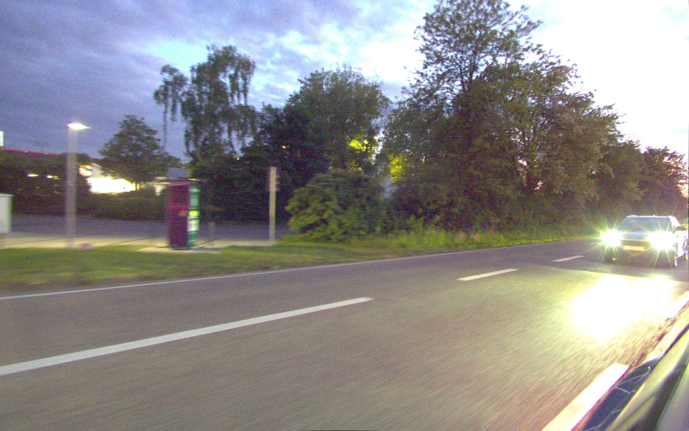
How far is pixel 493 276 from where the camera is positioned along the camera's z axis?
29.0ft

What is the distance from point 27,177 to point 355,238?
93.6ft

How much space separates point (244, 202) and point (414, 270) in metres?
21.5

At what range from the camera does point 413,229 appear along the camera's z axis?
19073mm

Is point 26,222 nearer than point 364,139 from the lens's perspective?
Yes

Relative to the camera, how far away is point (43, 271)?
7620 mm

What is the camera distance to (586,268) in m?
10.3

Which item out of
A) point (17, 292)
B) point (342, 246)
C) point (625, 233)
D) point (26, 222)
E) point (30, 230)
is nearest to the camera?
point (17, 292)

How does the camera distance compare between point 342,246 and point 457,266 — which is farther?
point 342,246

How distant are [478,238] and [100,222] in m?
25.4

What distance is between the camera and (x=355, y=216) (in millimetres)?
17309

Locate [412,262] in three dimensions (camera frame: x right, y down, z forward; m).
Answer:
(2.27, 1.54, 11.21)

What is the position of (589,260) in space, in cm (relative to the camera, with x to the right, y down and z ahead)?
(865, 162, 1233)

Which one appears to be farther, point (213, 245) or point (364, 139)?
point (364, 139)

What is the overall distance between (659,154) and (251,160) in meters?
90.3

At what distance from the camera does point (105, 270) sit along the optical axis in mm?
8229

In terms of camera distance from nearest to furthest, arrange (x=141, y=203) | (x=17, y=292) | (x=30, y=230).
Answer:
(x=17, y=292) < (x=30, y=230) < (x=141, y=203)

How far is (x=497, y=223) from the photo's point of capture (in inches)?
1016

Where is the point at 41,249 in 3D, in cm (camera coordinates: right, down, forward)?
(-897, 111, 1071)

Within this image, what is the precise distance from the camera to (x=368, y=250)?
567 inches

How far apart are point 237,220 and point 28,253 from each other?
1877 centimetres

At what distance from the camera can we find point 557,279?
833 cm

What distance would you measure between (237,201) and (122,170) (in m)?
19.0
